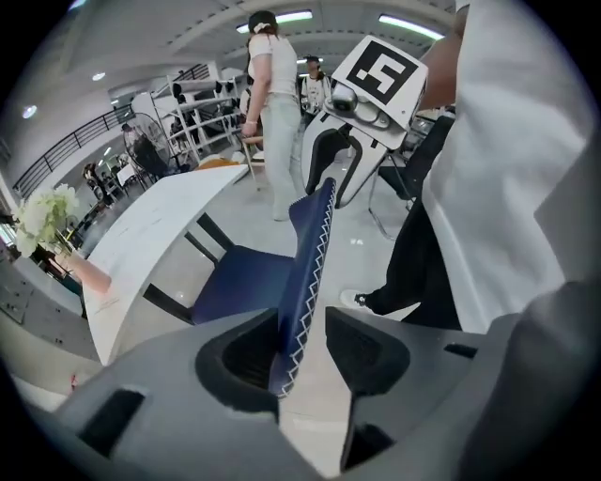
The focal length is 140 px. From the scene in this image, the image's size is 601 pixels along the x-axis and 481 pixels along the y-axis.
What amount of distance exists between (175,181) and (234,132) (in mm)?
2923

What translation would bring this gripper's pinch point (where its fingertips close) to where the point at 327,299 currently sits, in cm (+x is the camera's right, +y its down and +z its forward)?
(18.2, 34.6, 78.2)

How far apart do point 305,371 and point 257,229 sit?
1.189m

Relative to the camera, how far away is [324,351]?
2.261 ft

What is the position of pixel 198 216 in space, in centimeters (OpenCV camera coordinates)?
(-25.6, -5.9, 31.8)

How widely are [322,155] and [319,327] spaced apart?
2.951ft

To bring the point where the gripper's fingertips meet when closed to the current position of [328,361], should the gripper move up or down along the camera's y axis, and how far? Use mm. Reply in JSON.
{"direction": "down", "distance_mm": 637}

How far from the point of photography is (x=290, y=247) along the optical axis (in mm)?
1179

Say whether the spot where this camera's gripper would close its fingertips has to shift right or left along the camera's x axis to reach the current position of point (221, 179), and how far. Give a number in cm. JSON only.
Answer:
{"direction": "left", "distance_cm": 27.1}

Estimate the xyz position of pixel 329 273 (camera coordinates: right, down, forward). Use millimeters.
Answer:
(223, 253, 1008)

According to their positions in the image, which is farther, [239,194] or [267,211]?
[239,194]

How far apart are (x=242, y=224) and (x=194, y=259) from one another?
1.896 ft

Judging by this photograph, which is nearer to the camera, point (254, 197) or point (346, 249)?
point (346, 249)

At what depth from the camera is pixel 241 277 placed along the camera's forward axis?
564 mm

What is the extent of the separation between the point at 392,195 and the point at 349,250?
1.039m

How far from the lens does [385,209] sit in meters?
1.374

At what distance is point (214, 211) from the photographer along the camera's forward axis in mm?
1627

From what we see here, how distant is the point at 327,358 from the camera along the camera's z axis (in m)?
0.660

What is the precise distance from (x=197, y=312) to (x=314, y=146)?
2.185 ft

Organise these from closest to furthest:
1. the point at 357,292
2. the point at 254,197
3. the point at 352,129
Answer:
1. the point at 352,129
2. the point at 357,292
3. the point at 254,197

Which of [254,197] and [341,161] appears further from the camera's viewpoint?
[341,161]

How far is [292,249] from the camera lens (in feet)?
3.826

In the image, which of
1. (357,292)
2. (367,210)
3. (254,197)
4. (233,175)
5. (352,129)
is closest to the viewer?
(352,129)

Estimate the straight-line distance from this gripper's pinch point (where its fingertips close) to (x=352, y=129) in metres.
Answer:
0.192

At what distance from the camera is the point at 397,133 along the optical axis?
11.2 cm

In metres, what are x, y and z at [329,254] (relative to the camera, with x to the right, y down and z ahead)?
(0.243, 0.118, 1.114)

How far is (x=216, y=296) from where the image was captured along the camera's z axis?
50.9 centimetres
